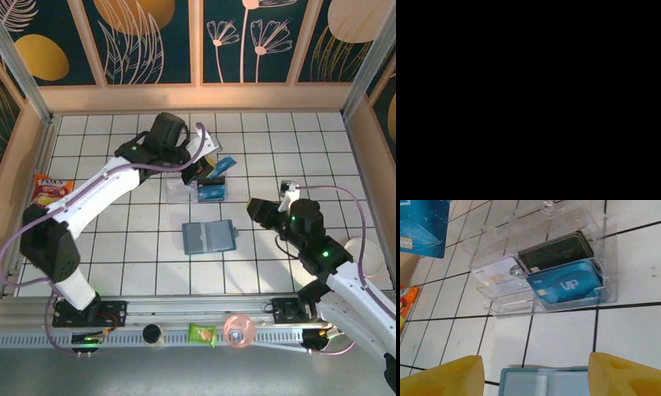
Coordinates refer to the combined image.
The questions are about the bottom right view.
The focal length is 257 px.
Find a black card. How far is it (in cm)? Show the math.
Location: (555, 251)
Opposite edges: (550, 239), (559, 265)
Apparent size = √((559 − 550)² + (265 − 239)²) = 28 px
Physical size ≈ 3.2 cm
Depth = focal length × physical size / apparent size = 257 × 3.2 / 28 = 29.4 cm
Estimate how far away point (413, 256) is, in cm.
85.0
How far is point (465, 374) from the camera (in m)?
0.07
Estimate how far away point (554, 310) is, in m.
0.34
